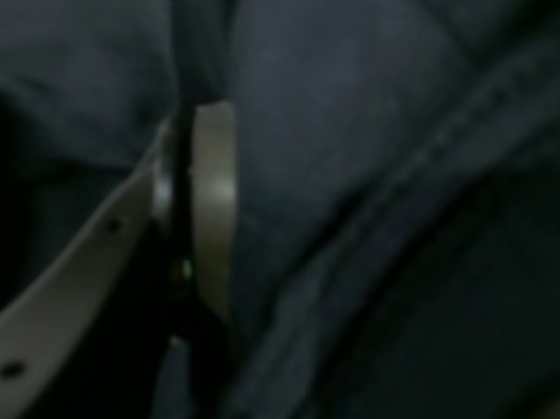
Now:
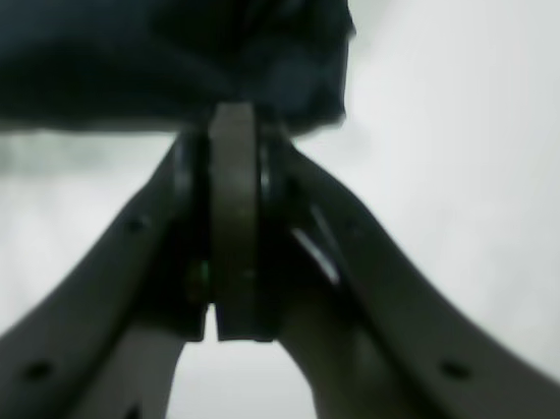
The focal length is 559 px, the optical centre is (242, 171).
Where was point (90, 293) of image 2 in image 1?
on the gripper
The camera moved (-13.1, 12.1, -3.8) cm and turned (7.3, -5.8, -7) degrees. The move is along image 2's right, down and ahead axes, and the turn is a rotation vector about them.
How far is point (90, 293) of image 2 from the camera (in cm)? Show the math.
In image 1: it moves with the camera, so can't triangulate
Depth ≈ 7.1 cm
